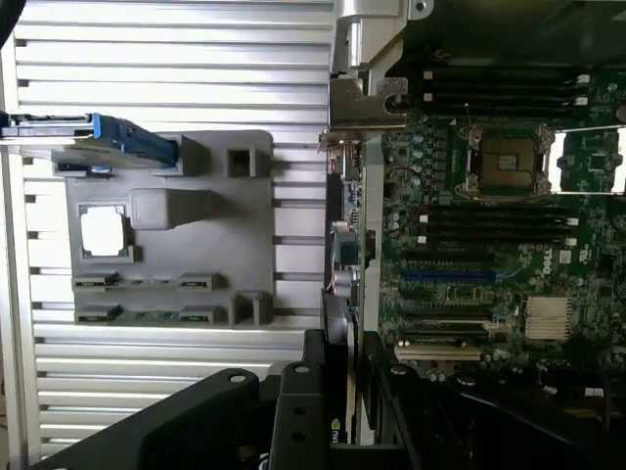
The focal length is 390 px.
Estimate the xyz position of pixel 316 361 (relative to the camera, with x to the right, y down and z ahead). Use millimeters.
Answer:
(1, 38, 118)

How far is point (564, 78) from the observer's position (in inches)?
14.59

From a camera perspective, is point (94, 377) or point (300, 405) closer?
point (300, 405)

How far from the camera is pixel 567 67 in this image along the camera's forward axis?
36.6cm

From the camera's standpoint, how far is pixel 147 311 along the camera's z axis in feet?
1.359

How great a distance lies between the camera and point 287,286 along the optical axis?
419 mm

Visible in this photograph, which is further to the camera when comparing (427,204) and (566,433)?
(427,204)

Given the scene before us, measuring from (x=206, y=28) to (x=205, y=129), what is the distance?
0.330 ft

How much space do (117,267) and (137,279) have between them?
2.4 cm

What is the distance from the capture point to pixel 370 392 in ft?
0.392

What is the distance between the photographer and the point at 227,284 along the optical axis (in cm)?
41.5

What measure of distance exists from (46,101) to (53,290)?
0.204m

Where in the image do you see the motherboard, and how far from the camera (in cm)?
(489, 255), 39.3 cm

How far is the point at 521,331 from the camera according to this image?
15.85 inches

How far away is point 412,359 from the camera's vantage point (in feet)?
1.321

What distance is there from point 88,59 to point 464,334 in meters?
0.485

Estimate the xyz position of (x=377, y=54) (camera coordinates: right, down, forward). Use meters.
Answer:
(0.039, -0.113, 0.233)

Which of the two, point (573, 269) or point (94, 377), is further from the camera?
point (94, 377)
